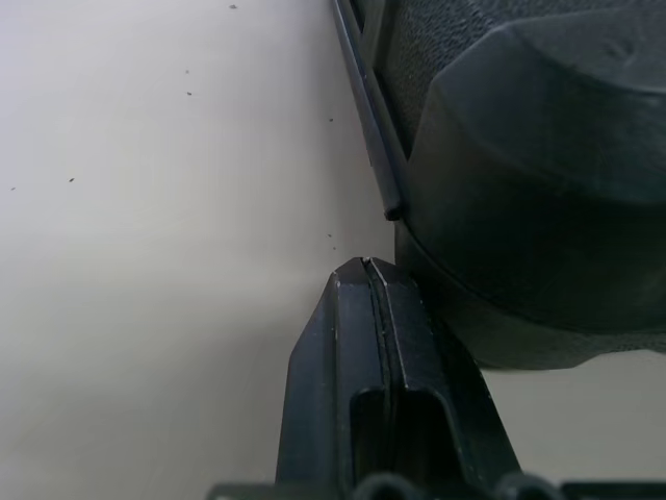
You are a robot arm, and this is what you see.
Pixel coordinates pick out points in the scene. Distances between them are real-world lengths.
**dist the spot at pixel (339, 254) to the spot at pixel (423, 135)? A rough figure will do. Answer in a sentence.**
The vector from the spot at pixel (339, 254) to the spot at pixel (423, 135) has a length of 2 in.

**How far does the spot at pixel (423, 135) lie from the point of view of this shot? A rough figure will do. Answer in a sentence.**
Seen from the camera, the spot at pixel (423, 135) lies at a depth of 3 in.

**Is the spot at pixel (426, 114) farther from the camera than the spot at pixel (339, 254), or is it the other way around? Answer in a sentence.**
Given the spot at pixel (426, 114) and the spot at pixel (339, 254), the farther one from the lens is the spot at pixel (339, 254).

**How far from the camera would you say the spot at pixel (526, 310) is? A rough figure will do. Answer in a sentence.**
The spot at pixel (526, 310) sits 3 in from the camera.

**Depth reading at the spot at pixel (469, 272)? A rough figure will do. Answer in a sentence.**
The distance from the camera to the spot at pixel (469, 272) is 3 in.

